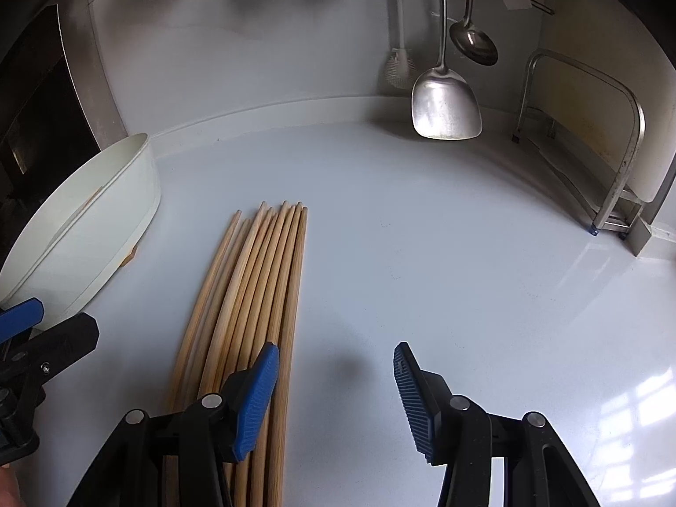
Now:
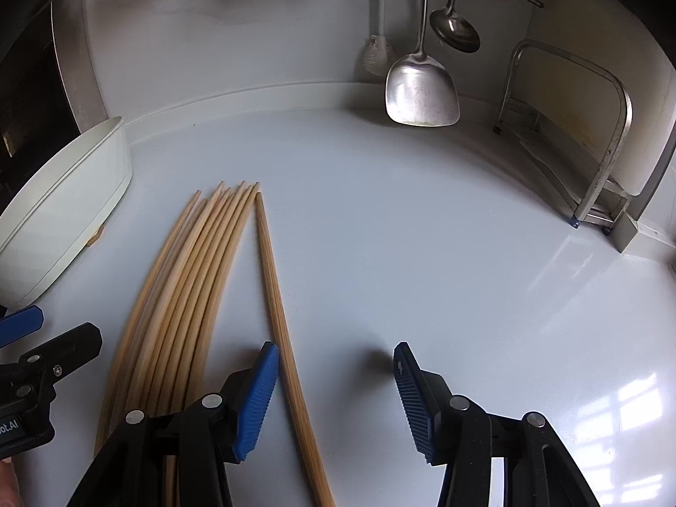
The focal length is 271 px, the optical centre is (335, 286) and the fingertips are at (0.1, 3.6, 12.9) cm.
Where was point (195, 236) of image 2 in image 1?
[246, 257]
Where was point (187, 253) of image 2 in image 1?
[240, 273]
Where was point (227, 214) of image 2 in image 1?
[274, 235]
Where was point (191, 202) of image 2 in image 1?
[232, 222]
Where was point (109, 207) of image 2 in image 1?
[142, 226]
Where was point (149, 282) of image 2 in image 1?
[201, 303]
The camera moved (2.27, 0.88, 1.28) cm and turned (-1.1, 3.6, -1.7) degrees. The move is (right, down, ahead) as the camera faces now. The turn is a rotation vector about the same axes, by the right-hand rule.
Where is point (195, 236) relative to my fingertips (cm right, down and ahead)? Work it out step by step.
Match in image 1: (246, 257)
Lens distortion: too large to triangulate
Depth by eye ~ 17.0 cm
Right of the camera ~ -9.8 cm
Down from the camera ~ -3.5 cm
From the fingertips = (right, down, depth) - fingertips = (-9.8, -3.5, 17.0) - (0.1, 3.6, 12.9) = (-9.9, -7.1, 4.1) cm
Would closing now pinch that exact spot? no
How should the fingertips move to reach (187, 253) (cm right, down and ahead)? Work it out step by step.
Match in image 1: (240, 273)
Lens distortion: too large to triangulate
Depth by eye ~ 16.1 cm
Right of the camera ~ -10.0 cm
Down from the camera ~ -2.2 cm
From the fingertips = (right, down, depth) - fingertips = (-10.0, -2.2, 16.1) - (0.1, 3.6, 12.9) = (-10.1, -5.8, 3.2) cm
Would closing now pinch that exact spot? no
